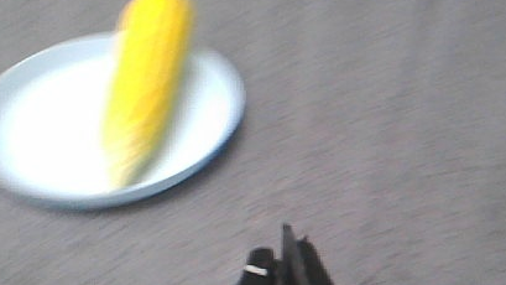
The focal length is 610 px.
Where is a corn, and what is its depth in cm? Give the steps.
Location: (155, 27)
Opposite edges: (112, 81), (176, 91)
Size in pixels = sqrt((176 - 112)**2 + (91 - 81)**2) = 65 px
True size ~ 4.7 cm
Distance from the camera = focal length * true size / size in pixels = 610 * 4.7 / 65 = 44.1 cm
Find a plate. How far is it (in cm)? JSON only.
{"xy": [31, 133], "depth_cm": 44.3}
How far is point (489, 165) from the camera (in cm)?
44.8
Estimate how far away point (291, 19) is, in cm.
60.4
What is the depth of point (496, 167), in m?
0.448
